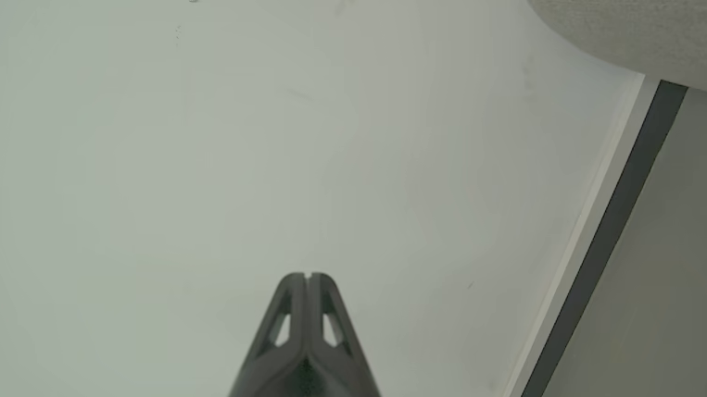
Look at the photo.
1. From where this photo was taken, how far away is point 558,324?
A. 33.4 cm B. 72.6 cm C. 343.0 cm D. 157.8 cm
B
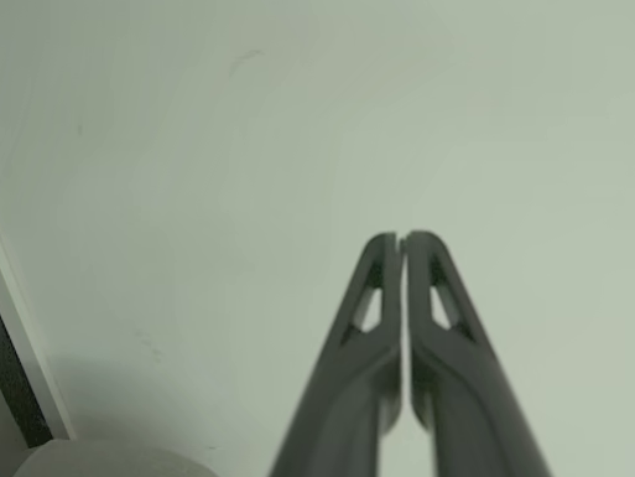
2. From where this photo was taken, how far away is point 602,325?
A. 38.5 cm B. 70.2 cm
B
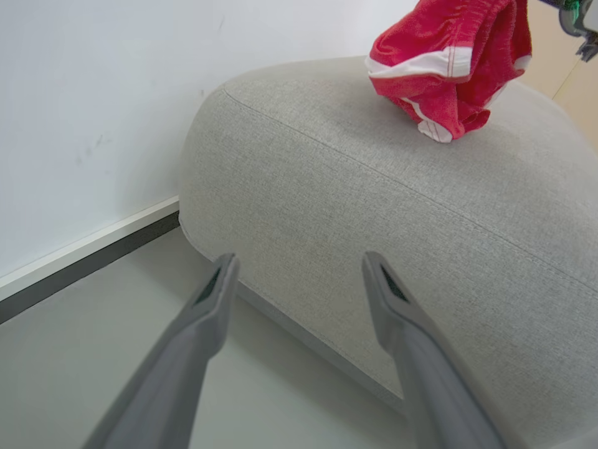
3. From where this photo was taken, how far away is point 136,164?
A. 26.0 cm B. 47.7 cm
B
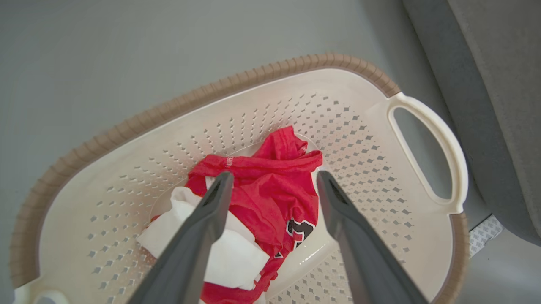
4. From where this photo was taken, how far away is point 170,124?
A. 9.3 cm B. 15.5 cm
B
